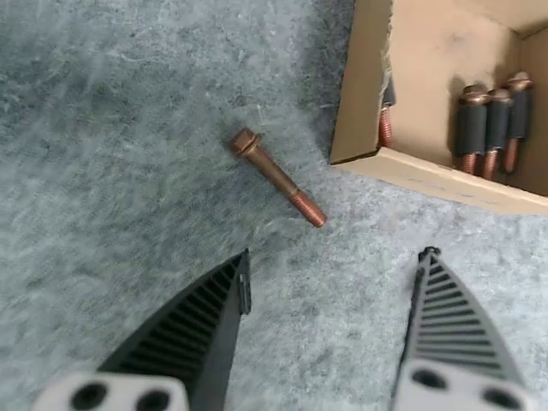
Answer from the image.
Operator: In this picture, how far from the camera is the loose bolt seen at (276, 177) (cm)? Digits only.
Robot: 22.3
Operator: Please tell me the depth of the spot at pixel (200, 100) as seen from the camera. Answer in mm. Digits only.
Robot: 219
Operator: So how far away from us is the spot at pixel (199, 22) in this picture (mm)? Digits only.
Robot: 221
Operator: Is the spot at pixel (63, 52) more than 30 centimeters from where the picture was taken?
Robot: no
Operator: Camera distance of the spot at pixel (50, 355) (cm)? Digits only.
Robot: 18.8
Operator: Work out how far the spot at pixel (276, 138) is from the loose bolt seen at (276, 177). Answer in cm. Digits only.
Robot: 2.7
